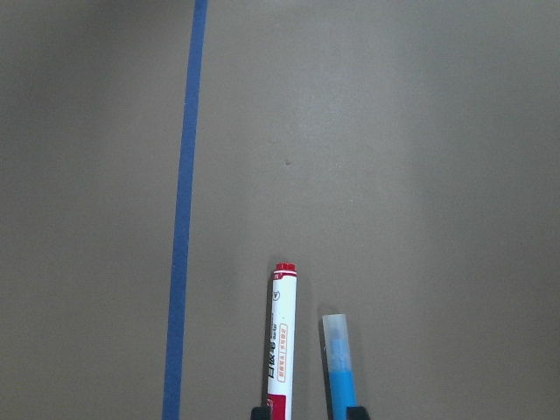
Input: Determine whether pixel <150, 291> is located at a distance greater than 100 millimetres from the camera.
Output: yes
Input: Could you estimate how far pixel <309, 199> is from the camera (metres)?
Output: Pixel <309, 199> sits about 0.301 metres away.
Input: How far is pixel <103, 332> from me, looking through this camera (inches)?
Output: The camera is 9.9 inches from pixel <103, 332>.
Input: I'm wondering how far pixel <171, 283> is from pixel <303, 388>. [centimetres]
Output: Looks like 10.8 centimetres.
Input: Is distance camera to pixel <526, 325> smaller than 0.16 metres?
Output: no
